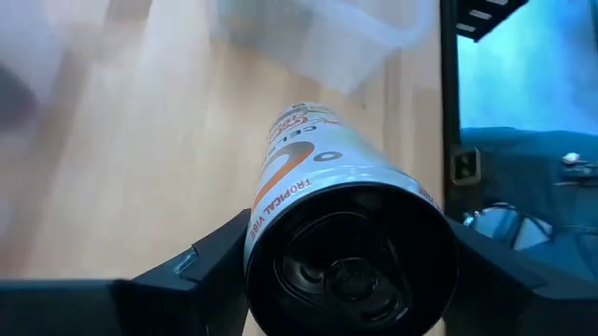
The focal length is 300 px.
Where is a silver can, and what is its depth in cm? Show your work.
Pixel: (349, 257)
Endpoints: (251, 219), (443, 217)
Apparent size = sqrt((443 - 251)^2 + (219 - 217)^2) = 192 px
Real size ≈ 5.0 cm
Distance from the camera = focal length * real size / apparent size = 300 * 5.0 / 192 = 7.8 cm
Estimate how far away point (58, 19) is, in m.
0.355
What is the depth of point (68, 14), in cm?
35.9
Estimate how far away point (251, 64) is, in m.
0.398
